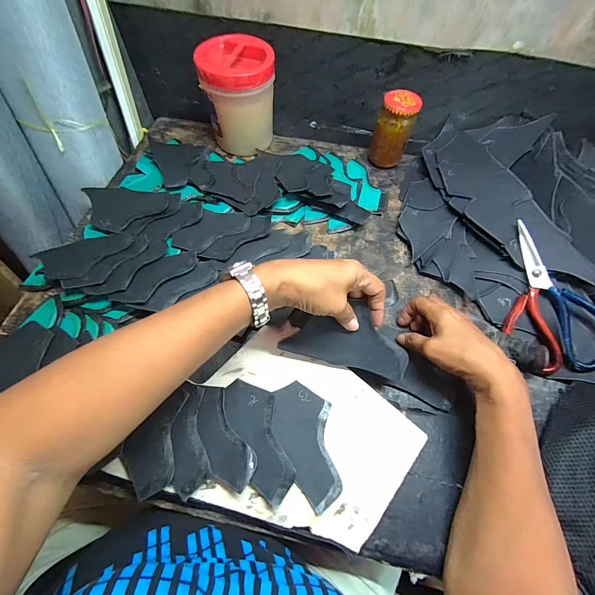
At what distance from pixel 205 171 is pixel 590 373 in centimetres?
60.5

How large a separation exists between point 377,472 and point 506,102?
0.615 metres

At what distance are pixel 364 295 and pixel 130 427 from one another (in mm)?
247

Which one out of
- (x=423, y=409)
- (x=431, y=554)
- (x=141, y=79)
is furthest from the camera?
(x=141, y=79)

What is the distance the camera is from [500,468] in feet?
0.865

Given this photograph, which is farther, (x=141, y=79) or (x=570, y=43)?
(x=141, y=79)

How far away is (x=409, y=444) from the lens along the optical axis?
12.38 inches

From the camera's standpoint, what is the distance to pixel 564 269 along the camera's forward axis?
38.7 cm

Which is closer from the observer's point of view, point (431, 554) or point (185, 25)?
point (431, 554)

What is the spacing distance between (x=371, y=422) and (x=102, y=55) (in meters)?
0.681

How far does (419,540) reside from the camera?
0.954 feet

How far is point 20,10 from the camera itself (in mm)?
345

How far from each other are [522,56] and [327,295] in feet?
1.694

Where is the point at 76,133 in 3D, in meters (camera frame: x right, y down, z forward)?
(-0.342, -0.253, 0.448)

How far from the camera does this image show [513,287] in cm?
40.0

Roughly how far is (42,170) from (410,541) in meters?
0.733

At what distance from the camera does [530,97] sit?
491 millimetres

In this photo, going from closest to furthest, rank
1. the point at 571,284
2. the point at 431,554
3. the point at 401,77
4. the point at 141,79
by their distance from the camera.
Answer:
the point at 431,554, the point at 571,284, the point at 401,77, the point at 141,79

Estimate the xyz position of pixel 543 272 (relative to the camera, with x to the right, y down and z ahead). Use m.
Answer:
(0.317, -0.033, 0.383)

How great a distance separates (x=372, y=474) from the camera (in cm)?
30.0

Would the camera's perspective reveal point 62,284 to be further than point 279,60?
No

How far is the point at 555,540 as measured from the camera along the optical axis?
23.8 cm

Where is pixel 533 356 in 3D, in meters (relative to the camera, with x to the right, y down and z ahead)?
(0.281, 0.071, 0.354)
